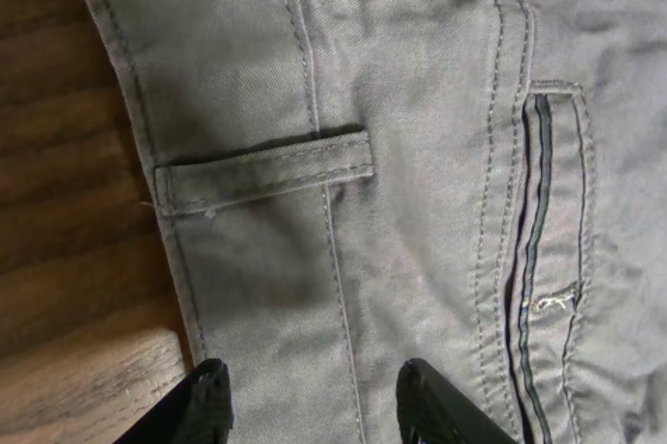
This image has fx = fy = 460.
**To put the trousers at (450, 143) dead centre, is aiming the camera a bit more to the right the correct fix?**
Yes

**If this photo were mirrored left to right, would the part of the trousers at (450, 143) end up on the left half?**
Yes

